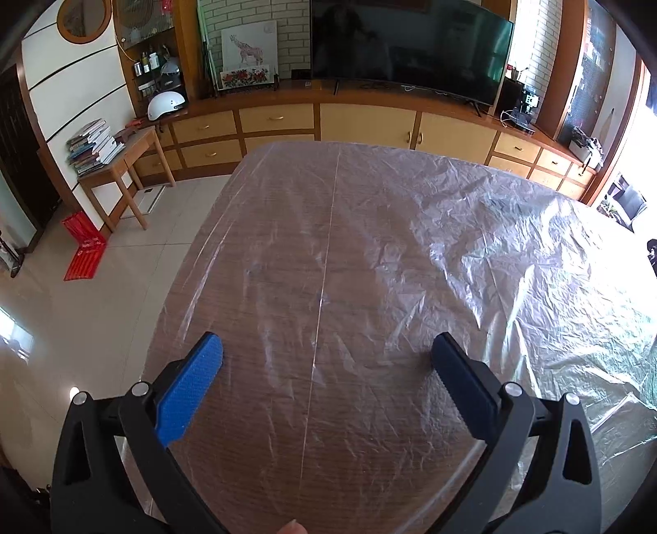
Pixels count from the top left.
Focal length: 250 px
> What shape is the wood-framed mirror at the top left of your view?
Round
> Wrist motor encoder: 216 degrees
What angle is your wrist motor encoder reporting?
The wrist motor encoder is reporting 216 degrees.
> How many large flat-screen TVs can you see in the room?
There is one large flat-screen TV.
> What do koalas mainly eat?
Koalas mainly eat eucalyptus leaves.
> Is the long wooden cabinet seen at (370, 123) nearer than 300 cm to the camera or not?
Yes
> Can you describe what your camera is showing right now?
My two gripper jaws are held over a large plastic-covered surface in a room with a long wooden cabinet, a TV and a small table with books on it.
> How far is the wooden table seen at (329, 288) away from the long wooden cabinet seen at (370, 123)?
Approx. 140.3 cm
